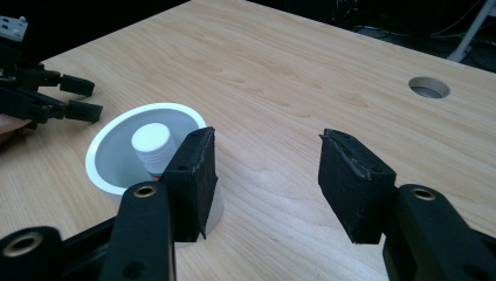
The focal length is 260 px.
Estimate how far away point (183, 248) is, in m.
0.223
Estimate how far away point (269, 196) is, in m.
0.252
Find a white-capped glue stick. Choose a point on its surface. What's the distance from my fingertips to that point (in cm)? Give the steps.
Where the fingertips would meet: at (267, 155), depth: about 11.2 cm
White-capped glue stick: at (152, 141), depth: about 16.7 cm
Forward = object depth - fingertip depth = 16.7 - 11.2 = 5.5 cm
Right of the fingertips: about -7.1 cm
Down from the fingertips: about -0.6 cm
Straight-line distance = sqrt(forward^2 + right^2 + down^2) = sqrt(5.5^2 + (-7.1)^2 + (-0.6)^2) = 9.0 cm
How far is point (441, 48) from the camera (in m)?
1.604
